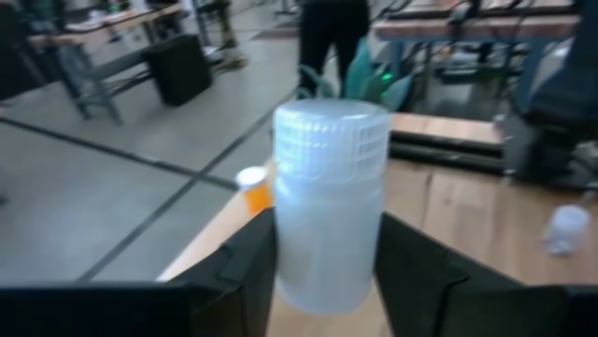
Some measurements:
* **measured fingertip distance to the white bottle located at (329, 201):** 0.028m
